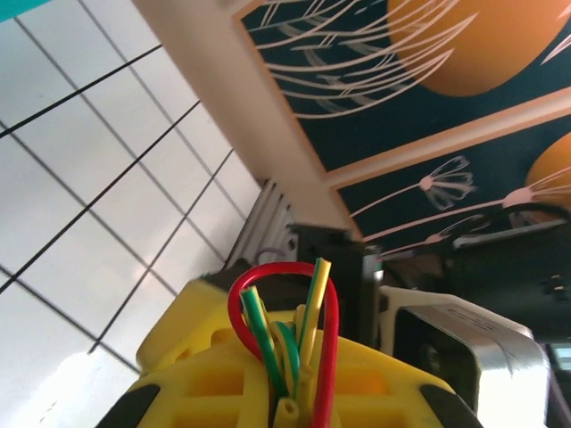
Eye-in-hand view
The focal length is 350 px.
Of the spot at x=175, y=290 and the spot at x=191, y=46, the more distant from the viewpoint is the spot at x=191, y=46.
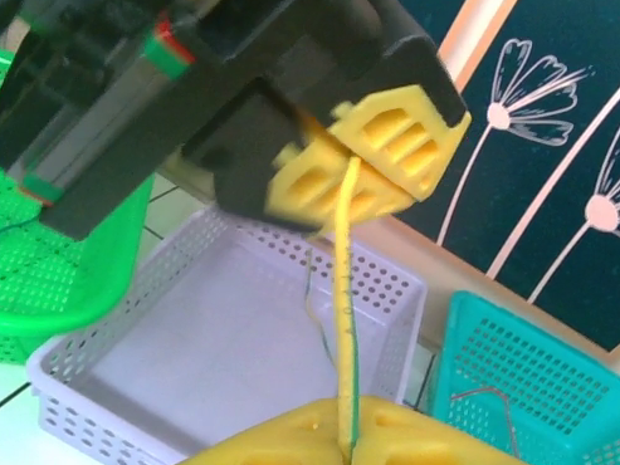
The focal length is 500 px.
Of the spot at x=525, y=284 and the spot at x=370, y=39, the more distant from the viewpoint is the spot at x=525, y=284.
